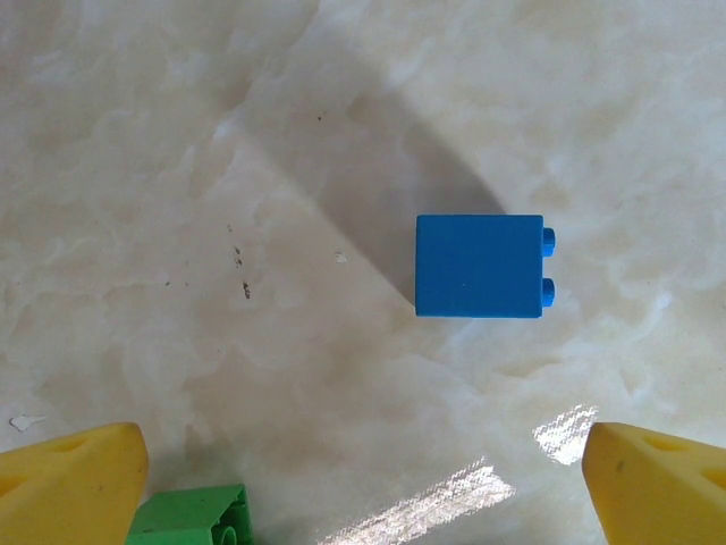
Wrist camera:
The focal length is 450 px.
With y pointing up, when moving the mouse from the green lego at pixel (193,517) to the blue lego at pixel (477,267), is the vertical offset negative or positive?
Options: negative | positive
positive
To set a sponge in the same half of the image as the green lego at pixel (193,517), should the robot put it in the right or left half?
Options: left | right
left
If this photo were rotated 90 degrees clockwise, would the green lego at pixel (193,517) end up below or above the blue lego at pixel (477,267)?
Options: above | below
above
If the robot turns its camera a little to the left, does the blue lego at pixel (477,267) move toward the middle of the view?
Options: yes | no
no
